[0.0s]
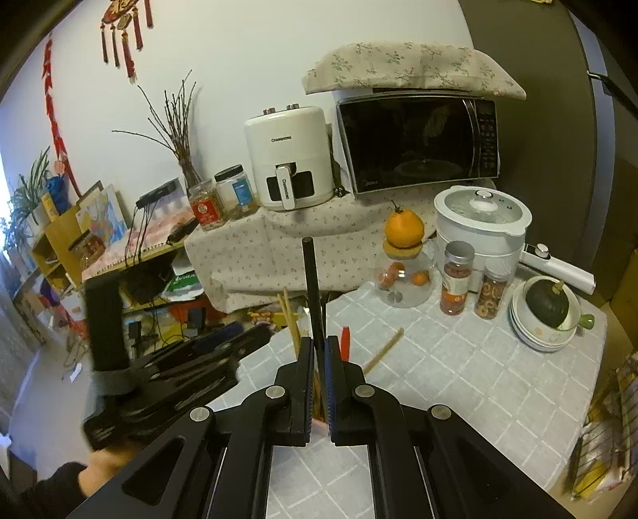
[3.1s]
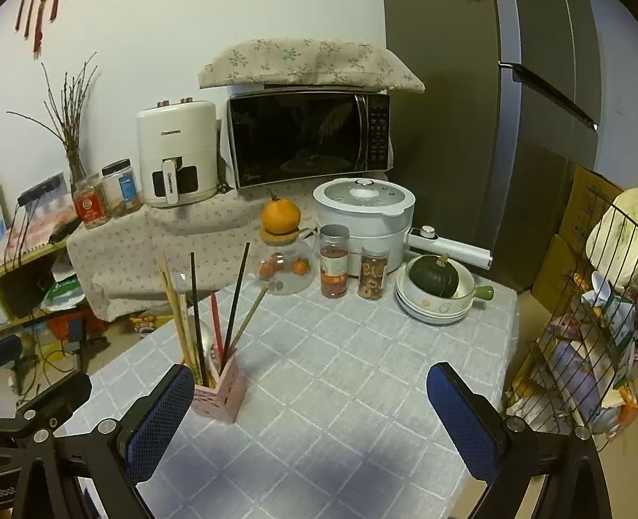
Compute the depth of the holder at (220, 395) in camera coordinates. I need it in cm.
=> 30.1 cm
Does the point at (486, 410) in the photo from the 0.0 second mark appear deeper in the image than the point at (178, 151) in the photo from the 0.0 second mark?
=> no
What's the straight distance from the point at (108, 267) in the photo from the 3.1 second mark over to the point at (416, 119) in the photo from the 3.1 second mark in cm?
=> 111.2 cm
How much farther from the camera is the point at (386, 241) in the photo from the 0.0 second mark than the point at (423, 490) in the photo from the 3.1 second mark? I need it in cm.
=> 24.2 cm
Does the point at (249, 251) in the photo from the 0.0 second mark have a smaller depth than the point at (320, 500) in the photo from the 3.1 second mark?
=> no
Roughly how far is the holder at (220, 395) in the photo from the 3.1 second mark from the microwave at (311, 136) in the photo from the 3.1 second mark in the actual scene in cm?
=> 62.9 cm
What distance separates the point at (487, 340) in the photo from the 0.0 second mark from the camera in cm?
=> 38.5 cm
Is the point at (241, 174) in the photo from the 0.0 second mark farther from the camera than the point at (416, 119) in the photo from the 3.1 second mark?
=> no
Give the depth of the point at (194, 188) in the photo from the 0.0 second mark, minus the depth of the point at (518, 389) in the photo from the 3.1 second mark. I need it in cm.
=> 14.0 cm
